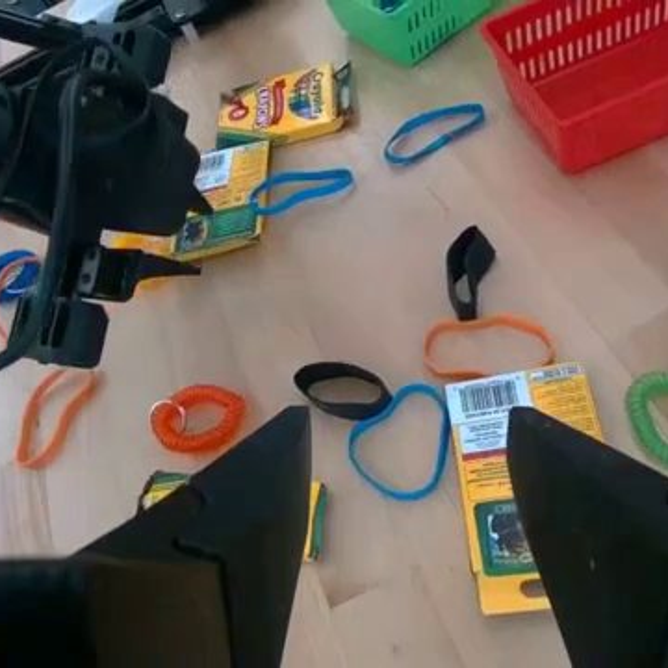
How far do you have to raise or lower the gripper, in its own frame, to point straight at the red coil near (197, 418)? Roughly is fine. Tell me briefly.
You'd move 5 inches down.

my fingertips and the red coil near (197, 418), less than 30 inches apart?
yes

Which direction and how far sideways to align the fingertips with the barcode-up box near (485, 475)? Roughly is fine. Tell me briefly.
Looks like 2 inches to the right.

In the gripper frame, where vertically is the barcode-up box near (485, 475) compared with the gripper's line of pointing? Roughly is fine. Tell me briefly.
The barcode-up box near (485, 475) is 4 inches down.

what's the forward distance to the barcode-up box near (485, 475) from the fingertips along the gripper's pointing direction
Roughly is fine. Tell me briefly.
Something like 6 inches.

